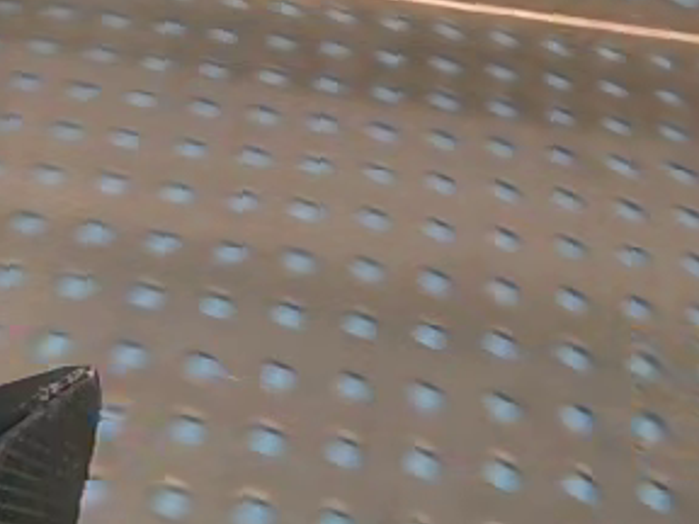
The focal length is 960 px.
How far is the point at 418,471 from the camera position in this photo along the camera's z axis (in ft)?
0.655

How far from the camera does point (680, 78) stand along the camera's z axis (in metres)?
0.289

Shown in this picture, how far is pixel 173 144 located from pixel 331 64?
0.055 meters

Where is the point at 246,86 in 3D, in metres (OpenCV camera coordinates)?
(-0.028, -0.048, 0.261)

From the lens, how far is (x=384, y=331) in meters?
0.218

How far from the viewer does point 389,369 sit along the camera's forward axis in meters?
0.213

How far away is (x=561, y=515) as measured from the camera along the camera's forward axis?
198mm

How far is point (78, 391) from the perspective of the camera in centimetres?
9.5

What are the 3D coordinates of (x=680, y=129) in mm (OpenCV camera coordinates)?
(93, -37, 275)

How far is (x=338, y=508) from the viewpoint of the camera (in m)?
0.191

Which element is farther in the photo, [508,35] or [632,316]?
[508,35]

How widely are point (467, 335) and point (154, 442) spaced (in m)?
0.075

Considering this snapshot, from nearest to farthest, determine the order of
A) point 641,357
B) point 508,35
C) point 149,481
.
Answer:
point 149,481 → point 641,357 → point 508,35

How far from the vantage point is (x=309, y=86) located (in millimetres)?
264

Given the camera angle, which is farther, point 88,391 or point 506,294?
point 506,294

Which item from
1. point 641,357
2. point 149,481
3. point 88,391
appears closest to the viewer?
point 88,391

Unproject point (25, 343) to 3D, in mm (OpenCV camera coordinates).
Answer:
(-70, 18, 204)

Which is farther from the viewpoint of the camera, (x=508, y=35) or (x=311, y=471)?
(x=508, y=35)

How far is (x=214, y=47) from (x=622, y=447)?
0.152 m

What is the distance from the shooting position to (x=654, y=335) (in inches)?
9.04

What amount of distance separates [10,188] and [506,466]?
0.434 ft

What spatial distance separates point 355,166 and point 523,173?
0.045 meters

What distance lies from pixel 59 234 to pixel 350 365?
0.244 feet
